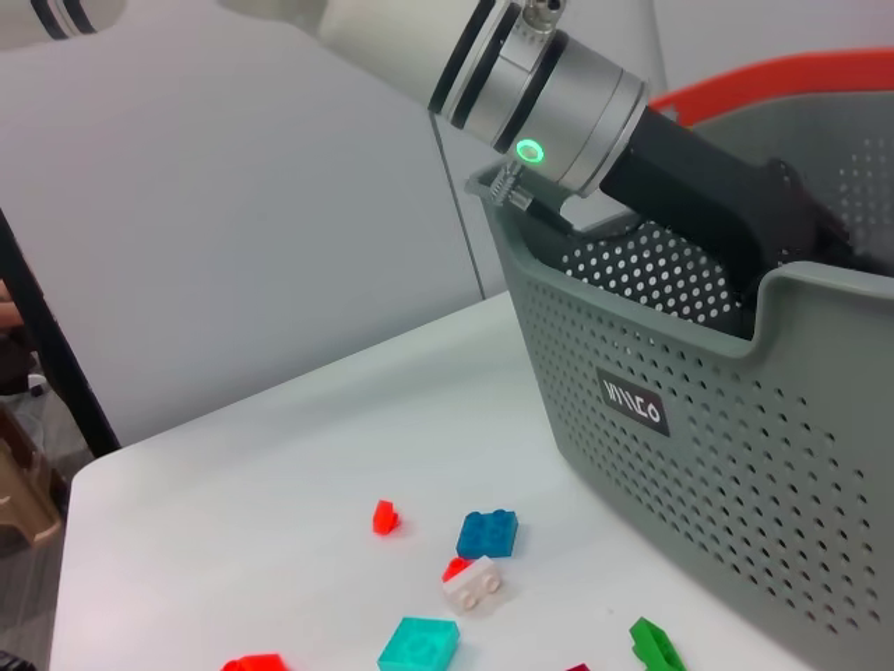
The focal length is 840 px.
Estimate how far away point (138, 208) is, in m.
0.761
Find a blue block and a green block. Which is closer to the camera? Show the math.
Blue block: at (489, 534), depth ≈ 49.1 cm
Green block: at (653, 646), depth ≈ 38.2 cm
Depths: 38.2 < 49.1
Closer to the camera: green block
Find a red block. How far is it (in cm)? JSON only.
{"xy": [386, 520], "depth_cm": 54.0}
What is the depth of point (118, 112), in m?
0.731
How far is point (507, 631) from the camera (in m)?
0.434
